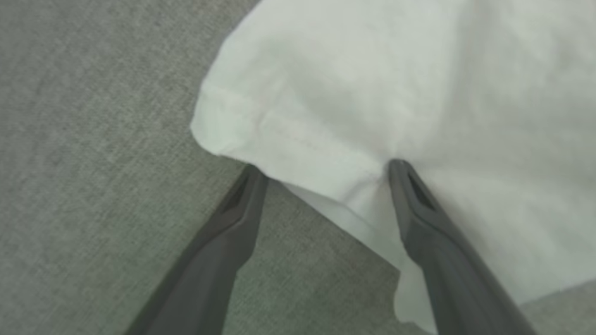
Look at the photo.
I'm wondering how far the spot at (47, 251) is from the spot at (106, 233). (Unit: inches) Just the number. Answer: 0.9
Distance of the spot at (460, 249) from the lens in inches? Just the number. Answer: 2.7
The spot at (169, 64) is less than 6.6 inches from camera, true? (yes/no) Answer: yes
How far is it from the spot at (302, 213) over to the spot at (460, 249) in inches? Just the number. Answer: 1.7
